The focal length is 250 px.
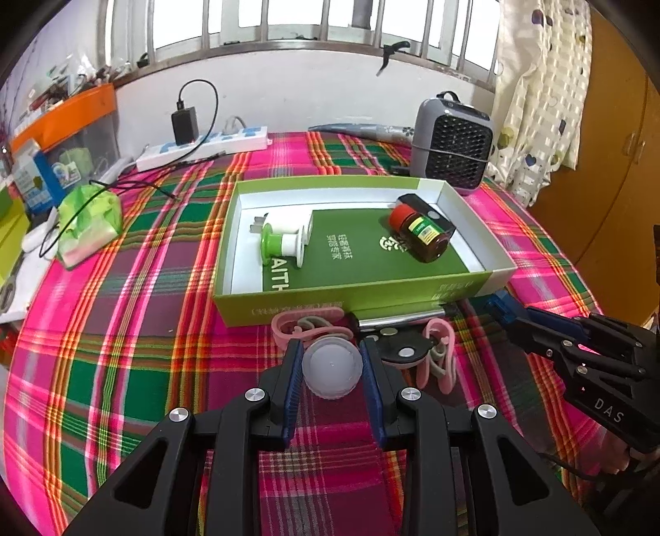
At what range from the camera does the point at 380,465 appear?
11.3cm

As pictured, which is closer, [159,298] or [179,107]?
[159,298]

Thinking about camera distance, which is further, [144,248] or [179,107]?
[179,107]

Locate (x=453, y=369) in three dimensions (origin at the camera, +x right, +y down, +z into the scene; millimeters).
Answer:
(77, 55, 138)

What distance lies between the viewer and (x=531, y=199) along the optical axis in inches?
28.90

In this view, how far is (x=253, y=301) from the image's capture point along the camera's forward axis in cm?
14.6

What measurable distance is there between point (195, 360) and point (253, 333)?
1.74 inches

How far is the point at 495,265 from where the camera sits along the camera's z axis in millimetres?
204

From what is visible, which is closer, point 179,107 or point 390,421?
point 390,421

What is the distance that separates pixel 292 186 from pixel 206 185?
0.438ft

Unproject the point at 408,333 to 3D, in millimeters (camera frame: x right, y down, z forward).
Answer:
(51, 34, 154)

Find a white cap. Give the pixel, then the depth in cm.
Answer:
(332, 366), 10.8 cm

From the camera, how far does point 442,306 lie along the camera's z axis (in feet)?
0.559

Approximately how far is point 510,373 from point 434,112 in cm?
28.8

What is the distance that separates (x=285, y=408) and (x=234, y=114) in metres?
0.637

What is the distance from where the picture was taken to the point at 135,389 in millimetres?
124

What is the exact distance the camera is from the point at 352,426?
5.05 inches

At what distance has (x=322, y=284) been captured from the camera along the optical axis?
194 mm
